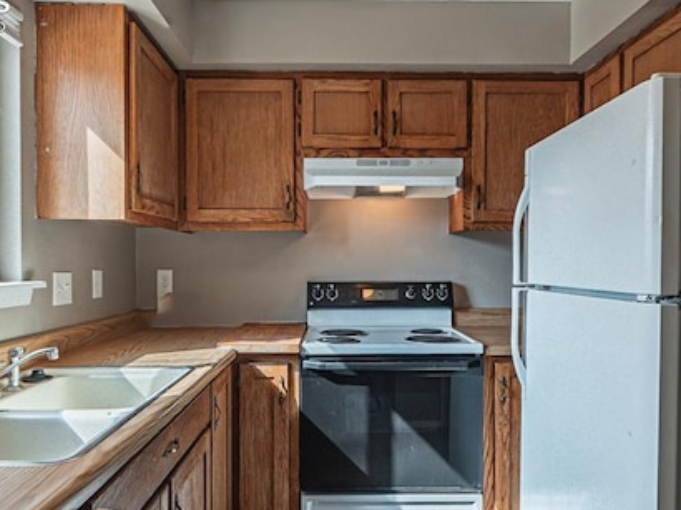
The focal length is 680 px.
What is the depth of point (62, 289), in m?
2.336
